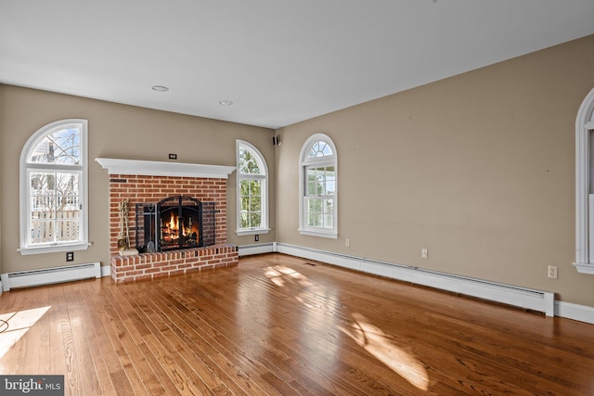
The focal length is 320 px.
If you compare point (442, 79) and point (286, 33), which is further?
point (442, 79)

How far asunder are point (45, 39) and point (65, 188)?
2307 millimetres

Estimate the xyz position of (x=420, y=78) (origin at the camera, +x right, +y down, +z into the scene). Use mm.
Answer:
(1557, -1504, 4074)

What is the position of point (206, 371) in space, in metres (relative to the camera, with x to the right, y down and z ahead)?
(-0.62, 1.19, 2.22)

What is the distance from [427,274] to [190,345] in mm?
3053

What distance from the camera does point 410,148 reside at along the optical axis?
4484 mm

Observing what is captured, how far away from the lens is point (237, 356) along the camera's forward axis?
243cm

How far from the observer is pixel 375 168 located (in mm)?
4961

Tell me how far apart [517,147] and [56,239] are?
5.93m

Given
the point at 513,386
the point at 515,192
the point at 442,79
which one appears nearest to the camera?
the point at 513,386

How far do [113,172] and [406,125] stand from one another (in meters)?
4.36

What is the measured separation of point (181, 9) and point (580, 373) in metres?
3.90

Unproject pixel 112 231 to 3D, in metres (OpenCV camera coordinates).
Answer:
(-2.79, 0.51, 4.92)

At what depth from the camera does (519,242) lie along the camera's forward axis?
136 inches

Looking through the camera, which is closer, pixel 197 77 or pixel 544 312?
pixel 544 312

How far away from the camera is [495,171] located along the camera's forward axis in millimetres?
3641

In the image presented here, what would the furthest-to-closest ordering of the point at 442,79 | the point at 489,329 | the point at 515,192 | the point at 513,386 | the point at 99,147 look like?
the point at 99,147 → the point at 442,79 → the point at 515,192 → the point at 489,329 → the point at 513,386

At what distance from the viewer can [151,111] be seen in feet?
17.5

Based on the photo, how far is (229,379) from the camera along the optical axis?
6.97 feet

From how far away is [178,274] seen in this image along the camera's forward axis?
5051 millimetres

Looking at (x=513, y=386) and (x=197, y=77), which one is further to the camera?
(x=197, y=77)

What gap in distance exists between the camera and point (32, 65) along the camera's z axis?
359 centimetres

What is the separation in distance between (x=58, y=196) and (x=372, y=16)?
4635mm
